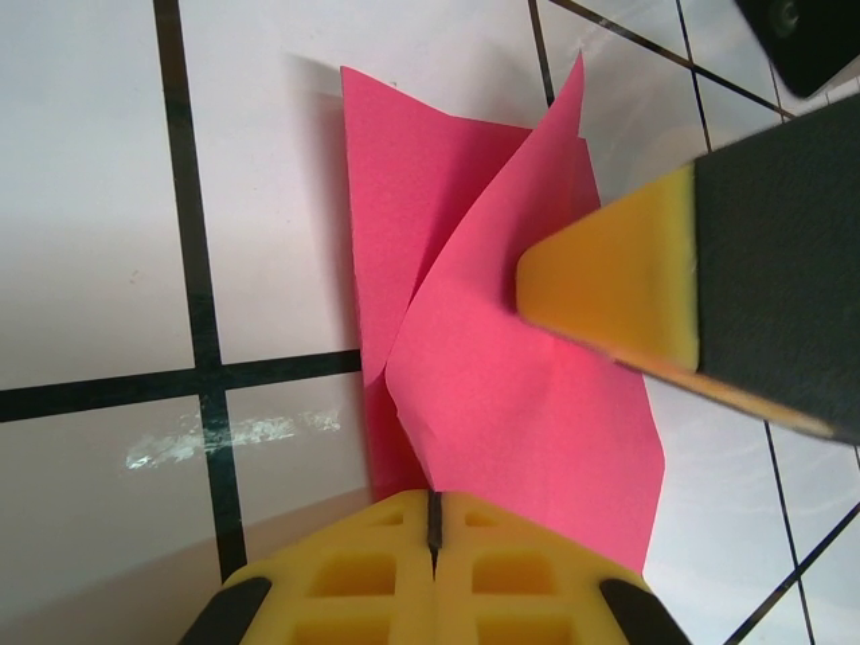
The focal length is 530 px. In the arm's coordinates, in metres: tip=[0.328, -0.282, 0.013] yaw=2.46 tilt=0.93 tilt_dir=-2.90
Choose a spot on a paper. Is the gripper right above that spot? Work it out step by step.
Paper: at (515, 417)
Going straight down, the gripper lands at: (412, 515)
Error right in the picture: about 0.025 m
Error up in the picture: about 0.019 m
Picture right, in the arm's axes = (cos(yaw), sin(yaw)) = (cos(2.46), sin(2.46)) = (-0.777, 0.630)
Picture up, in the arm's axes = (-sin(yaw), cos(yaw)) = (-0.630, -0.777)
Move = error right * picture right + error up * picture up = 0.025 * (-0.777, 0.630) + 0.019 * (-0.630, -0.777) = (-0.031, 0.001) m
Target = tip + move = (0.328, -0.282) + (-0.031, 0.001) = (0.297, -0.281) m
Length of the move = sqrt((-0.031)^2 + 0.001^2) = 0.031 m
Lined up (within 0.02 m)? 0.031 >= 0.02, so no
